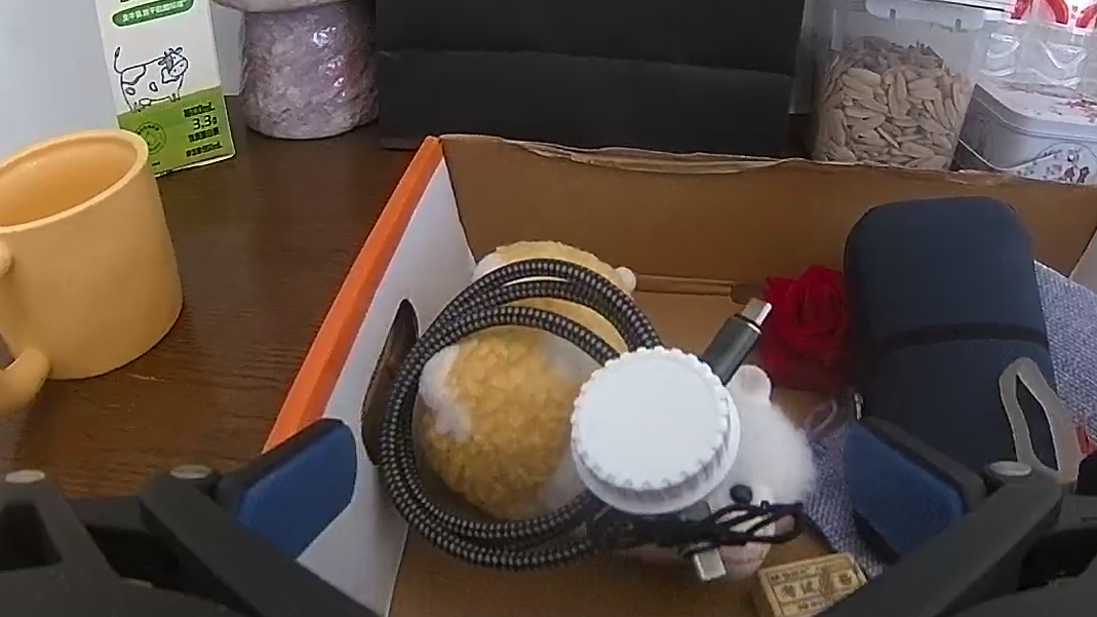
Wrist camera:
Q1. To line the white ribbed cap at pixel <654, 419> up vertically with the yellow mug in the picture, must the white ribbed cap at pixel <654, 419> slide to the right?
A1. no

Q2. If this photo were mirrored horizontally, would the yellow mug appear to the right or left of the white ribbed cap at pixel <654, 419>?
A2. right

